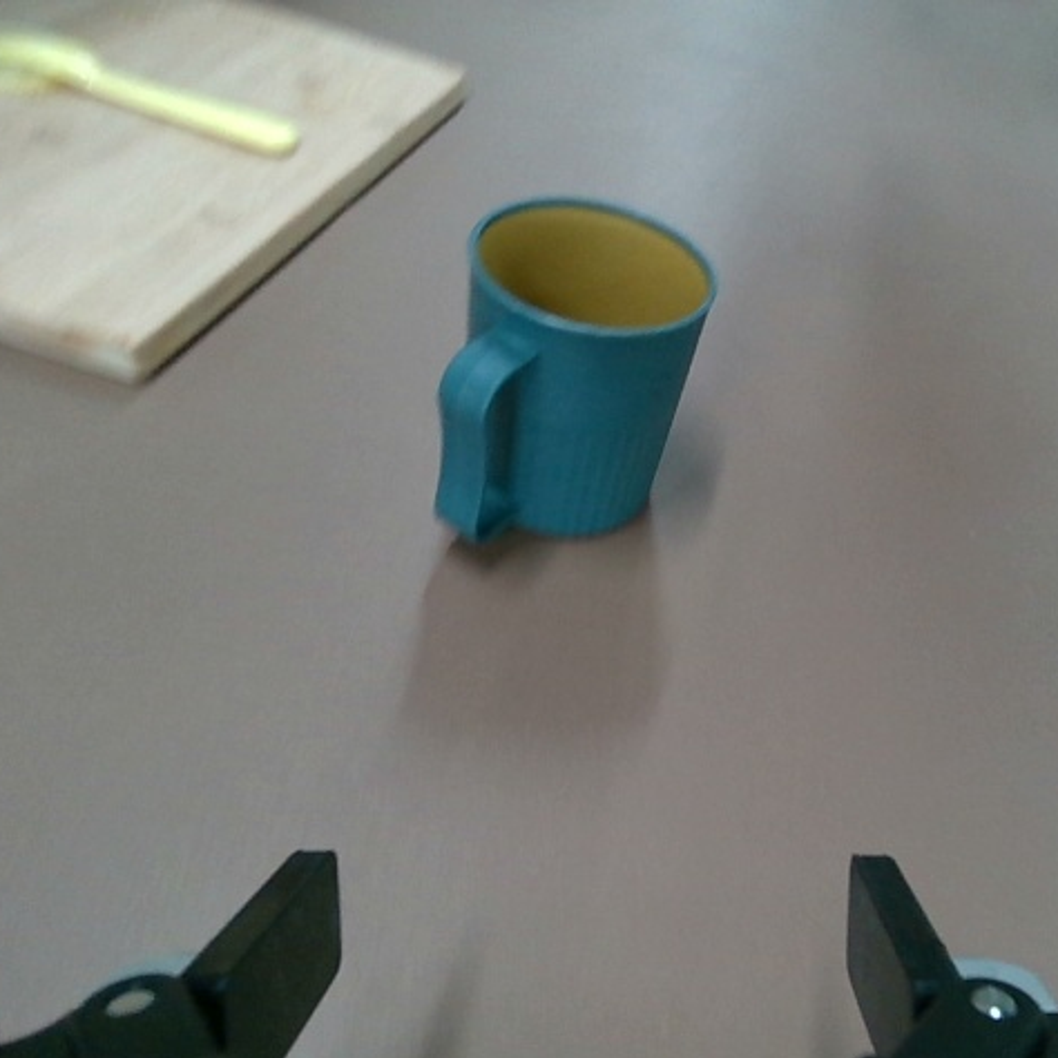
Give the true size of the cup along its longest axis. I need it in centimeters.
11.7 centimetres
